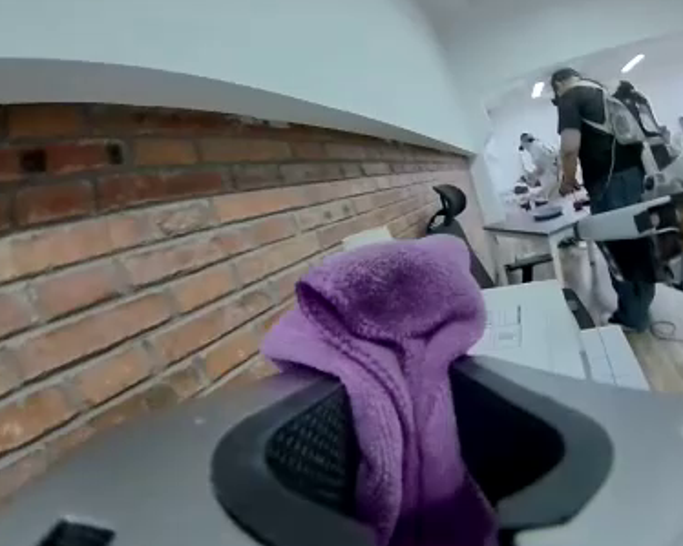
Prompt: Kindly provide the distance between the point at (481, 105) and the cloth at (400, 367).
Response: approx. 326 centimeters

